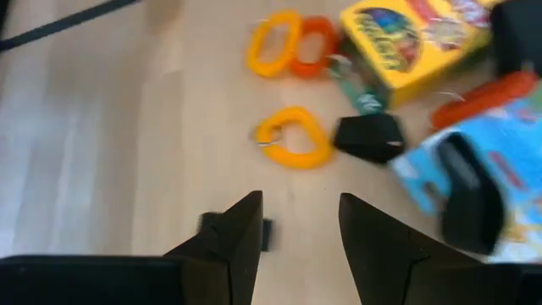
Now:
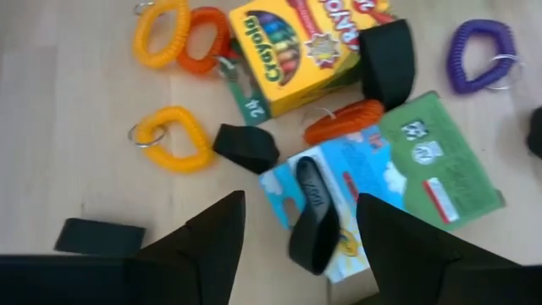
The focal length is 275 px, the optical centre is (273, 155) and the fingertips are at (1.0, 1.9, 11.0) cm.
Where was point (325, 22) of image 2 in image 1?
[442, 5]
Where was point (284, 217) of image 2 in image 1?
[427, 202]
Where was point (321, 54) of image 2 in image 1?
[443, 37]
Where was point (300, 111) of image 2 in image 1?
[418, 101]
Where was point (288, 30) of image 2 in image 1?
[402, 21]
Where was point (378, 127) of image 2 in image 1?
[525, 101]
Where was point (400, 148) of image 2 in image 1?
out of view
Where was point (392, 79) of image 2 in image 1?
[536, 49]
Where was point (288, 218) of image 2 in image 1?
[432, 203]
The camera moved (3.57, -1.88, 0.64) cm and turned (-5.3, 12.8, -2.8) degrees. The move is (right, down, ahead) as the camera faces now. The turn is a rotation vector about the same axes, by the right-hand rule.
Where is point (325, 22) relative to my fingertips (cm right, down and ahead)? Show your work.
In image 1: (442, 5)
Lens distortion: small
Without the rotation = (442, 5) rotated by (5.3, -12.8, 2.8) degrees = (380, -5)
Parallax in x = 380 − 325 = 55 px
Pixels from centre = 380 − 273 = 107 px
Depth = (focal length × move right − pixels from centre × move ahead) ÷ parallax = (275 × 3.57 − 107 × 0.64) ÷ 55 = (981.75 − 68.48) ÷ 55 = 913.27 ÷ 55 = 16.6 cm
Right of the camera = (x − centre x) × depth ÷ focal length = (325 − 273) × 16.6 ÷ 275 = 3.1 cm
Down from the camera = (y − centre y) × depth ÷ focal length = (22 − 155) × 16.6 ÷ 275 = -8.0 cm
Offset = (right, down, depth) − fingertips = (3.1, -8.0, 16.6) − (1.0, 1.9, 11.0) = (2.1, -9.9, 5.6) cm
If I closed now, would that point be between the fingertips? no
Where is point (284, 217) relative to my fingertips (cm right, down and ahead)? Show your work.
In image 1: (427, 202)
Lens distortion: small
Without the rotation = (427, 202) rotated by (5.3, -12.8, 2.8) degrees = (351, 178)
Parallax in x = 351 − 284 = 67 px
Pixels from centre = 351 − 273 = 78 px
Depth = (focal length × move right − pixels from centre × move ahead) ÷ parallax = (275 × 3.57 − 78 × 0.64) ÷ 67 = (981.75 − 49.92) ÷ 67 = 931.83 ÷ 67 = 13.9 cm
Right of the camera = (x − centre x) × depth ÷ focal length = (284 − 273) × 13.9 ÷ 275 = 0.6 cm
Down from the camera = (y − centre y) × depth ÷ focal length = (217 − 155) × 13.9 ÷ 275 = 3.1 cm
Offset = (right, down, depth) − fingertips = (0.6, 3.1, 13.9) − (1.0, 1.9, 11.0) = (-0.4, 1.2, 2.9) cm
If I closed now, would that point be between the fingertips? no
